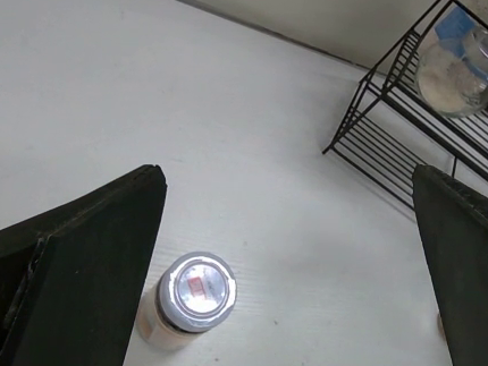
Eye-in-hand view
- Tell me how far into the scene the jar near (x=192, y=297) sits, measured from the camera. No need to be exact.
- 34 cm.
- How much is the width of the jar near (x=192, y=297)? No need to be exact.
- 5 cm.
